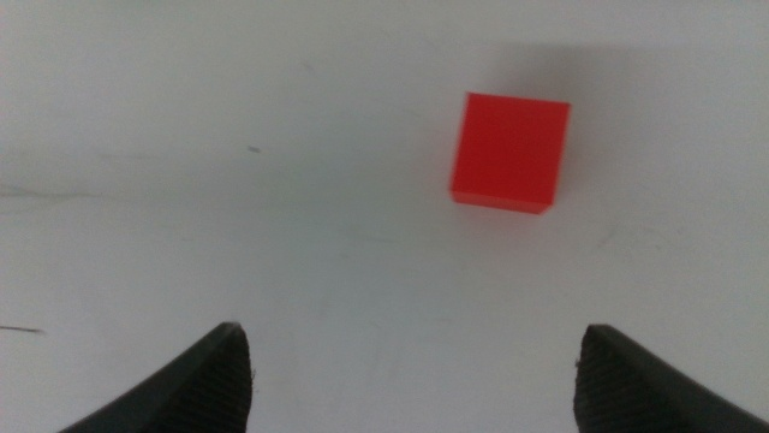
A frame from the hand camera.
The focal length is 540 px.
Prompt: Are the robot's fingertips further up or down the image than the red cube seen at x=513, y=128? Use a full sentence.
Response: In the image, the robot's fingertips appear further down.

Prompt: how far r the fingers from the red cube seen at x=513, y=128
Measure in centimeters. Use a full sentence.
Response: The separation between the fingertips and the red cube seen at x=513, y=128 measures 16.7 centimeters.

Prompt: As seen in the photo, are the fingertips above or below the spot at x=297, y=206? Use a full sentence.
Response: In the photo, the fingertips are below the spot at x=297, y=206.

